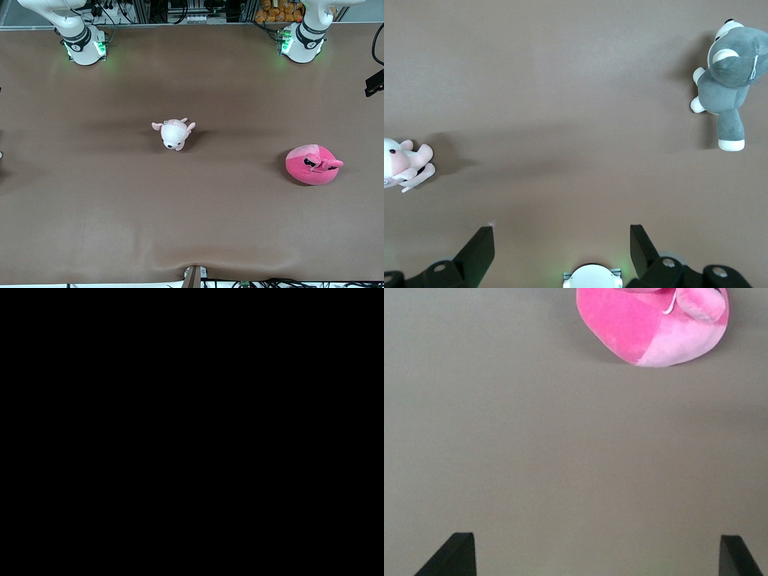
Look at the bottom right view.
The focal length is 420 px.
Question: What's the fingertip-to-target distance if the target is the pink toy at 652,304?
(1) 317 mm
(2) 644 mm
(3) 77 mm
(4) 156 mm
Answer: (1) 317 mm

